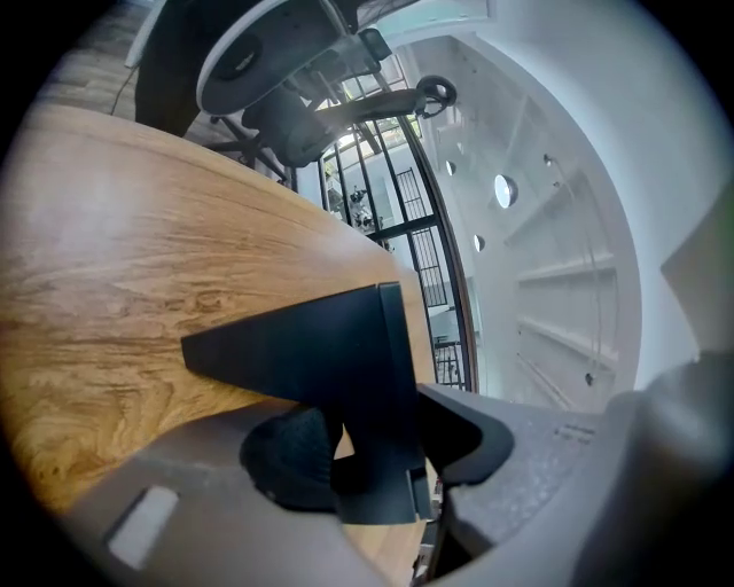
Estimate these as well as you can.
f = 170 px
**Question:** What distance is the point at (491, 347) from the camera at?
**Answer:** about 419.9 centimeters

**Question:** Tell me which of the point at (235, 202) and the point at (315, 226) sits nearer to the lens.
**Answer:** the point at (235, 202)

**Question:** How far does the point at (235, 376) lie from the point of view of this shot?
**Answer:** about 7.9 centimeters

